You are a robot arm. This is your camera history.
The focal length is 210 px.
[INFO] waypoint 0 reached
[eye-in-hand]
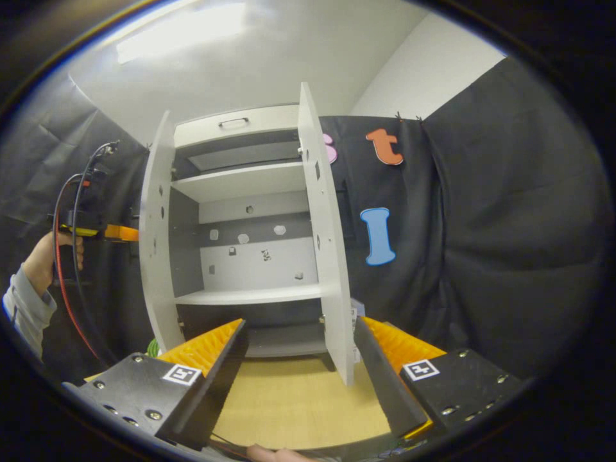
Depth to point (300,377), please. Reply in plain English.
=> The camera's distance to point (300,377) comes out to 509 mm.
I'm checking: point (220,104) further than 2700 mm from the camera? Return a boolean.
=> false
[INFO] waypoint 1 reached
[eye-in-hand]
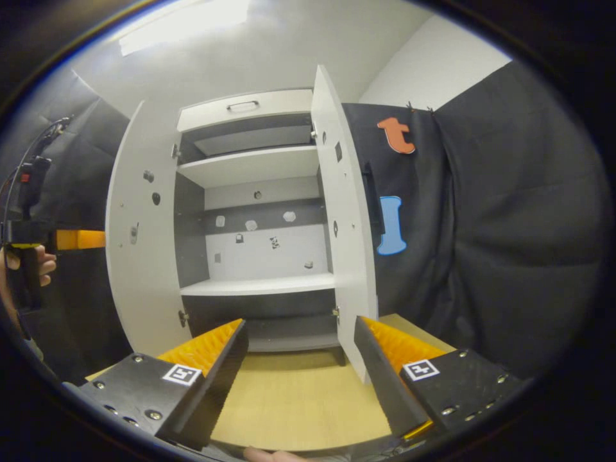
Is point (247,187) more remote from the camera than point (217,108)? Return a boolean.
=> true
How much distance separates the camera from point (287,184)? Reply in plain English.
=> Point (287,184) has a depth from the camera of 822 mm.
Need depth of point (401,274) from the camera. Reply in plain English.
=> Looking through the camera, point (401,274) is about 893 mm away.
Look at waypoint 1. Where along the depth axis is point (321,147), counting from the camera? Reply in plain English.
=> Measured from the camera, point (321,147) is 510 mm away.
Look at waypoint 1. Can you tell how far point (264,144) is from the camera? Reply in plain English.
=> Along the camera's viewing axis, point (264,144) is 771 mm out.
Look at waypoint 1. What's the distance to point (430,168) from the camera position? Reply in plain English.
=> Point (430,168) has a depth from the camera of 872 mm.
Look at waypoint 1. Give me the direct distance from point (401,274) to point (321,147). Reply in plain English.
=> The straight-line distance between point (401,274) and point (321,147) is 741 mm.
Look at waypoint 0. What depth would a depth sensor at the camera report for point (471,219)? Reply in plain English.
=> The scene depth at point (471,219) is 747 mm.
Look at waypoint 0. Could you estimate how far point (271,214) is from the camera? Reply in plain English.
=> The range from the camera to point (271,214) is 856 mm.
